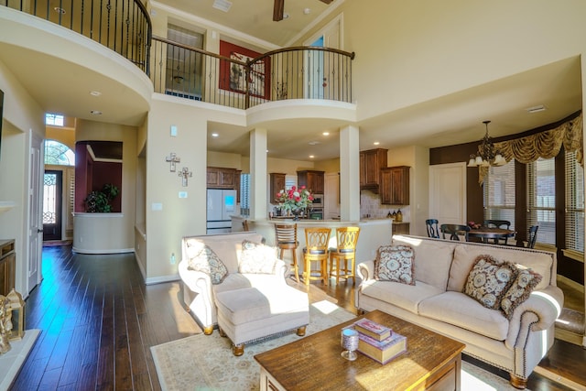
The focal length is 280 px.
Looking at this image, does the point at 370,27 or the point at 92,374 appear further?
the point at 370,27

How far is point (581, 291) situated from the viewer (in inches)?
169

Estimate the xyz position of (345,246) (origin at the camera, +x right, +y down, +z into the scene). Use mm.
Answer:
(875, 852, 4590)

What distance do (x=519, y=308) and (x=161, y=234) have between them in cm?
484

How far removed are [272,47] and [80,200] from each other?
6.85 meters

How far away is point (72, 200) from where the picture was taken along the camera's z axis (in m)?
9.29

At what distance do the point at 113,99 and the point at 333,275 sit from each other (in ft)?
14.5

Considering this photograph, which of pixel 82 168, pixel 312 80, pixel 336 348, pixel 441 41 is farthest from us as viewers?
pixel 82 168

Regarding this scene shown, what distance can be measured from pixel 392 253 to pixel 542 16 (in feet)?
9.81

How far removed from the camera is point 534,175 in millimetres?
5625

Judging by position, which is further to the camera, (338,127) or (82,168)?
(82,168)

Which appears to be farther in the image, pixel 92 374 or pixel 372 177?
pixel 372 177

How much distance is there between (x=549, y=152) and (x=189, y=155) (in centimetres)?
654

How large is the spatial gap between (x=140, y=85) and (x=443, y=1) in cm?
438

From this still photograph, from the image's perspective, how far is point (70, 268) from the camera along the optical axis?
556cm

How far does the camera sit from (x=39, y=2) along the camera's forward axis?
5.51 metres

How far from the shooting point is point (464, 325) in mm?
2381

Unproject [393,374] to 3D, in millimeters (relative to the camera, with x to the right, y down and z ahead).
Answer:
(579, 1031, 1595)

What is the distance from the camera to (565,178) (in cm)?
490

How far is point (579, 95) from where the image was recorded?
3.75m

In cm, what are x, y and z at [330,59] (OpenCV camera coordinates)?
(81, -289, 589)

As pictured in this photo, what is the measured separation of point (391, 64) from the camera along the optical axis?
14.6ft

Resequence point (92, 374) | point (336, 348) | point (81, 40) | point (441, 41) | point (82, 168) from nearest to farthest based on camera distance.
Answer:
1. point (336, 348)
2. point (92, 374)
3. point (81, 40)
4. point (441, 41)
5. point (82, 168)
